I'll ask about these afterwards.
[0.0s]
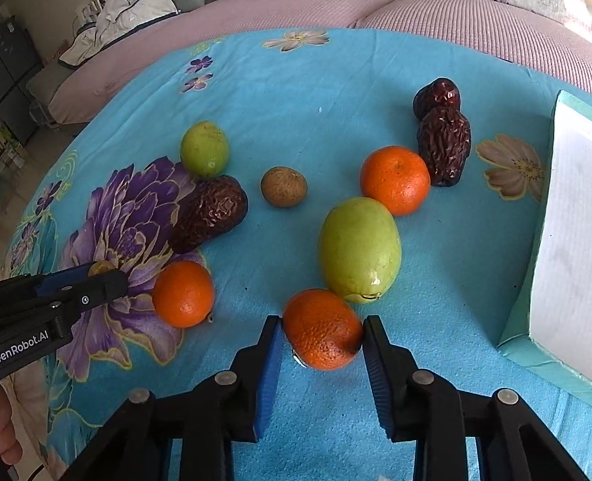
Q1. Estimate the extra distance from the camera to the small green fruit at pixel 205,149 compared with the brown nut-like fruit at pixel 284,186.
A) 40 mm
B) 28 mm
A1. B) 28 mm

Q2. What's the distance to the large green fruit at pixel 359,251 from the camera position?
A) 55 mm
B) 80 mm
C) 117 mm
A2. C) 117 mm

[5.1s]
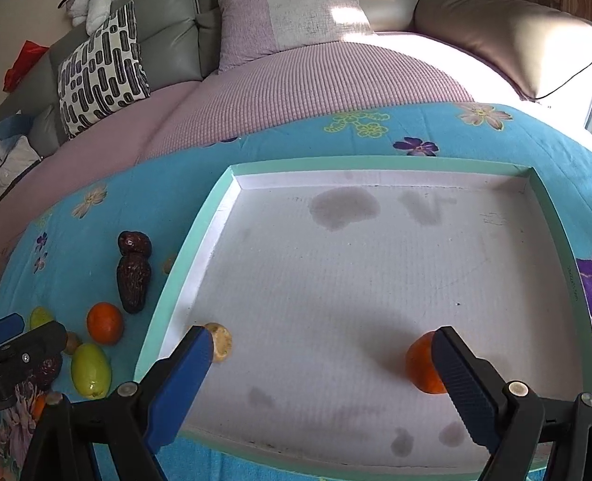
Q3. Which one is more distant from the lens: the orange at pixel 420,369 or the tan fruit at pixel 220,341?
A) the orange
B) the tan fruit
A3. B) the tan fruit

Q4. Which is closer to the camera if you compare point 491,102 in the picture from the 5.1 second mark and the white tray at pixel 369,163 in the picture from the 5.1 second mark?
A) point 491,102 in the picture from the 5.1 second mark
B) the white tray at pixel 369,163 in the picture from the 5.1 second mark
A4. B) the white tray at pixel 369,163 in the picture from the 5.1 second mark

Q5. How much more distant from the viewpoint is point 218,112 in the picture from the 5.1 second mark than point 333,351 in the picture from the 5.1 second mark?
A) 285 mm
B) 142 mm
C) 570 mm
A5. A) 285 mm

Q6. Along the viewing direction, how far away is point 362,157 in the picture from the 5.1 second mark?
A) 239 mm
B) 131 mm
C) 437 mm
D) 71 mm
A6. A) 239 mm

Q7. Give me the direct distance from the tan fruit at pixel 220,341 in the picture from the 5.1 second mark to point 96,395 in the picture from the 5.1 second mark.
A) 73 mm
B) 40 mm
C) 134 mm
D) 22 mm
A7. C) 134 mm

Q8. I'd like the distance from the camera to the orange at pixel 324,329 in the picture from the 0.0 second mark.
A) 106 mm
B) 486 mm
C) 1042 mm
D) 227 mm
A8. A) 106 mm

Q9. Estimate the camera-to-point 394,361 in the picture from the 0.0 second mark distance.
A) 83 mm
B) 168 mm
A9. A) 83 mm

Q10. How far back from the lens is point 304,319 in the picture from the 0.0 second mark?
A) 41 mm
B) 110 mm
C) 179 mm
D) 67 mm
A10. B) 110 mm

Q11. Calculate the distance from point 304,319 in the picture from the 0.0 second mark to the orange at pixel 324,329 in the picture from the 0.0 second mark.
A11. 9 mm

